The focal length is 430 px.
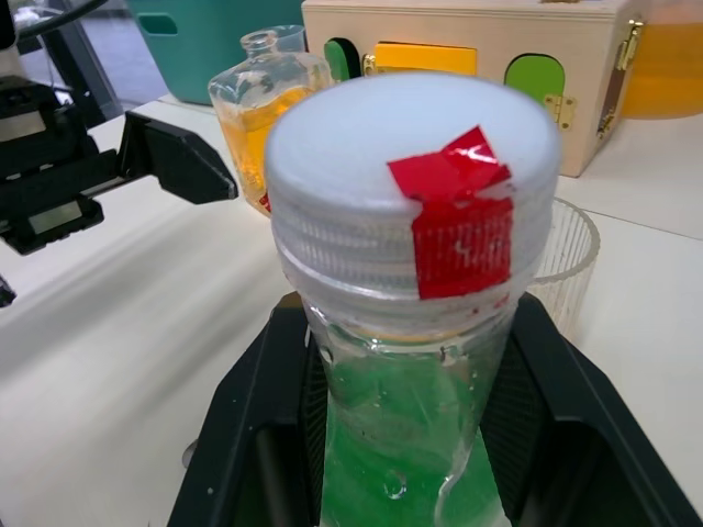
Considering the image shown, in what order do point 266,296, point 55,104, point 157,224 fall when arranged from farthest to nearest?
point 157,224, point 266,296, point 55,104

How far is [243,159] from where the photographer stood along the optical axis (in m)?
0.36

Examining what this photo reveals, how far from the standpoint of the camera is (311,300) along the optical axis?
0.198 feet

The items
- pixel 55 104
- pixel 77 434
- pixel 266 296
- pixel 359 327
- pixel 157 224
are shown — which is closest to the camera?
pixel 359 327

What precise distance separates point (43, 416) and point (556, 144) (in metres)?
0.30

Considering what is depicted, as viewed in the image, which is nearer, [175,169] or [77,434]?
[175,169]

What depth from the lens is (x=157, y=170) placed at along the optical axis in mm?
185

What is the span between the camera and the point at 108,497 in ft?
0.69

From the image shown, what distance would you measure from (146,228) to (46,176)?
244mm

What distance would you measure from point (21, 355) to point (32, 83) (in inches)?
8.56

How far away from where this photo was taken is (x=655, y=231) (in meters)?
0.31

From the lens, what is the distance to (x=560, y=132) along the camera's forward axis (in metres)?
0.35

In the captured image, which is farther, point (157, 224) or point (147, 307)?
point (157, 224)

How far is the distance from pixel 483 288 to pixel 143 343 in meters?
0.28

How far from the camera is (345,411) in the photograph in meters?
0.08

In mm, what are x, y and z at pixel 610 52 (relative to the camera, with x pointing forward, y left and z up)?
(308, -188, 150)

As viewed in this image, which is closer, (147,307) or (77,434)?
(77,434)

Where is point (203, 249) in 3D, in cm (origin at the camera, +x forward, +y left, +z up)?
(36.0, 12.3, 0.8)

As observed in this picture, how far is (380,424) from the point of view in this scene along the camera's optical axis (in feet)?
0.24

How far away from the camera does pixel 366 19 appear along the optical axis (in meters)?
0.41

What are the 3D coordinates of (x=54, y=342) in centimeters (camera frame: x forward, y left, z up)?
(29.7, 20.6, -5.8)

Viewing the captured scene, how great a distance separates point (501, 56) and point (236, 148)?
0.23m
